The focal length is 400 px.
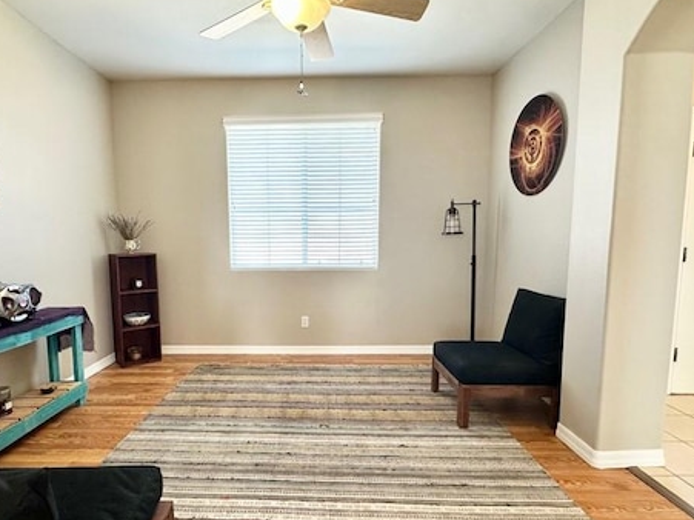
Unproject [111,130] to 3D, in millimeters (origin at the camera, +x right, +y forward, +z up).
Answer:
(-2358, 3875, 1286)

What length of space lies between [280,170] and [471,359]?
2508 millimetres

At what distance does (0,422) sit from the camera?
81.2 inches

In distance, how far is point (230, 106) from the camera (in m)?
3.96

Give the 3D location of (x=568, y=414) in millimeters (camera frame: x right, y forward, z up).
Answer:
(1288, 2476, -920)

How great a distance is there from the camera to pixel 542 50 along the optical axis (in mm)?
3224

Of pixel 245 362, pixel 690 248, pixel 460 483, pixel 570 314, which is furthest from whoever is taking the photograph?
pixel 245 362

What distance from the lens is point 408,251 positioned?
13.6 ft

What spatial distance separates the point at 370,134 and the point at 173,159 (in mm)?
1971

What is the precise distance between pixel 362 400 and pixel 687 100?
252 cm

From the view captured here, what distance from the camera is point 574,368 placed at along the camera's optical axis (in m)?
2.43

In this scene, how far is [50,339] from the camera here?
2702 mm

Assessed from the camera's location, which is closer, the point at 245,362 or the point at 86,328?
the point at 86,328

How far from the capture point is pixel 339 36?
314 centimetres

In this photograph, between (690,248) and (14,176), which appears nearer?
(14,176)

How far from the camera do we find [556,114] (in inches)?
118

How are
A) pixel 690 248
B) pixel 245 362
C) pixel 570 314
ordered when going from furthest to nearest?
pixel 245 362, pixel 690 248, pixel 570 314

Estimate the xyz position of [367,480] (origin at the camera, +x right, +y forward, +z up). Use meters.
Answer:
(0.09, 2.02, -1.13)

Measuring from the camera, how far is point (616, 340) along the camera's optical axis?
2.20m

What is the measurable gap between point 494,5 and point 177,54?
2415 mm

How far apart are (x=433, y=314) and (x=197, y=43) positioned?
3218 mm

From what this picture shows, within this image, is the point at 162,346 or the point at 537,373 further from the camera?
the point at 162,346

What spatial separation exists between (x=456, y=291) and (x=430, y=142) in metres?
1.50
